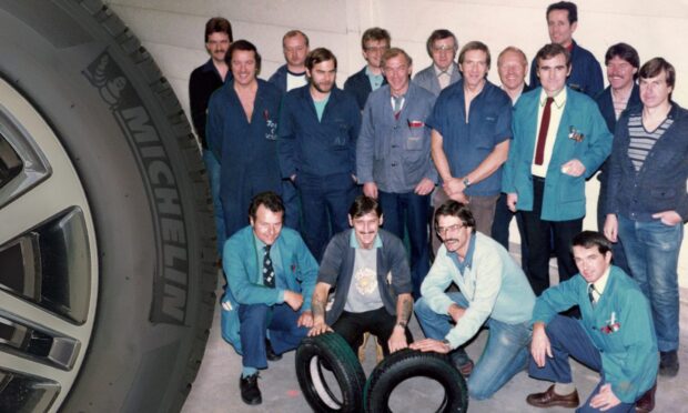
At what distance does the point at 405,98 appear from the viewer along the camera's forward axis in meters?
5.41

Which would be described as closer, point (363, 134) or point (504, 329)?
point (504, 329)

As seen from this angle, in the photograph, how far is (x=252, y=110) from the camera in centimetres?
564

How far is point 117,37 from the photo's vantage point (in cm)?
109

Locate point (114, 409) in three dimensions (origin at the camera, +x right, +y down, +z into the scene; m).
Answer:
(-0.34, 0.30, 1.21)

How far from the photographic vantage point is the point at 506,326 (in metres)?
4.58

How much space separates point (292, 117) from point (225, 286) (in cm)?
123

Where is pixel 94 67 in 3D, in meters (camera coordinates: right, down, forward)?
(-0.31, -0.18, 1.04)

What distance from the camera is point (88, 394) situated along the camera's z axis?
1154 mm

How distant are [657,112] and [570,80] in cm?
90

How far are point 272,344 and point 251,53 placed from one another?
1.98m

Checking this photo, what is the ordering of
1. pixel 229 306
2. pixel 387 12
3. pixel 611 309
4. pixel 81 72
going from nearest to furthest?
pixel 81 72 < pixel 611 309 < pixel 229 306 < pixel 387 12

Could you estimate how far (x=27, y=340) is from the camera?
42.5 inches

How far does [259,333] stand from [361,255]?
2.40 ft

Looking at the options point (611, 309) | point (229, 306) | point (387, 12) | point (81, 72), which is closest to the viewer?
point (81, 72)

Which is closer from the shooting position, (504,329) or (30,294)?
(30,294)

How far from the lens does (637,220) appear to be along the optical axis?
4.58 metres

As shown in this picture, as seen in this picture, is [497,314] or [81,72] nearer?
[81,72]

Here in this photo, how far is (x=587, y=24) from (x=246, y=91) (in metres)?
2.28

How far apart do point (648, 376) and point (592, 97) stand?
2.00 meters

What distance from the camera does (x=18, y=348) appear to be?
3.52 ft

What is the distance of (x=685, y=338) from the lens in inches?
205

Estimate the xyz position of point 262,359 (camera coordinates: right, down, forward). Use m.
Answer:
(-0.45, 0.84, 4.57)
